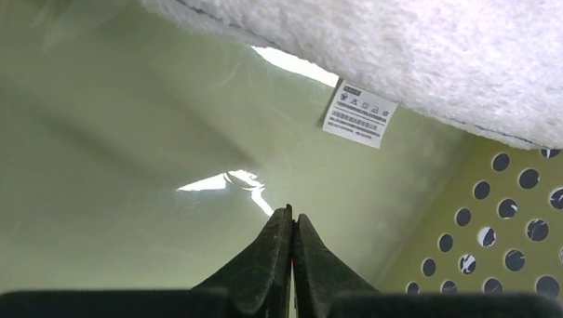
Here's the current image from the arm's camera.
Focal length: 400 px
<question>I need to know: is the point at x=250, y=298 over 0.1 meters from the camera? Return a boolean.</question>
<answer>false</answer>
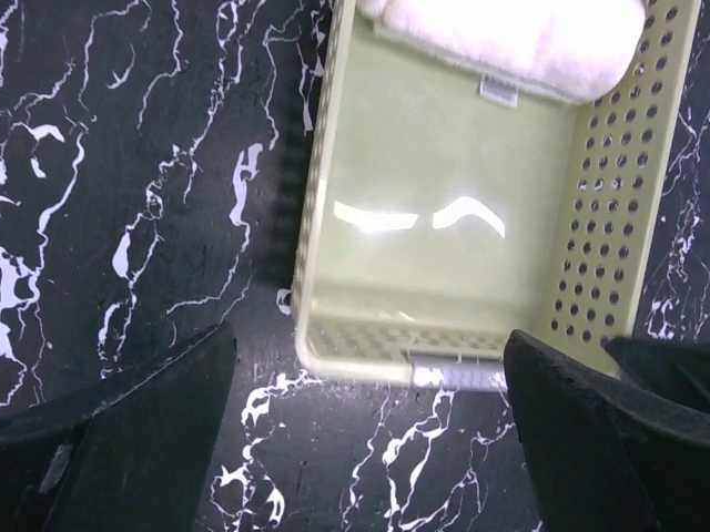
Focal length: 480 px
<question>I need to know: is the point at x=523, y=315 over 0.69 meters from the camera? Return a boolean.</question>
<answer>false</answer>
